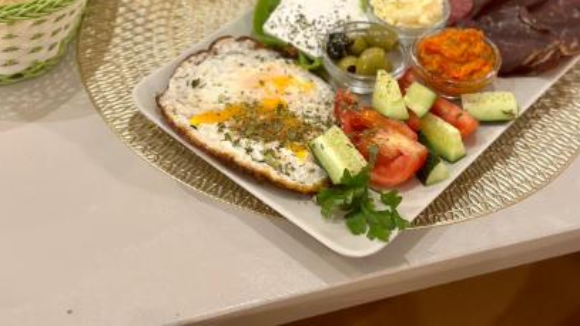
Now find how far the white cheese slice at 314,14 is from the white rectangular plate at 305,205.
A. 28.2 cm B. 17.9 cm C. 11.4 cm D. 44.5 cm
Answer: B.
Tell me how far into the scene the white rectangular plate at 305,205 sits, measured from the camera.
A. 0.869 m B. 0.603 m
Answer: A.
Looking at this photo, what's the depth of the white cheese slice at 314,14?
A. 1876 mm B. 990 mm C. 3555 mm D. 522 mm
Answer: B.
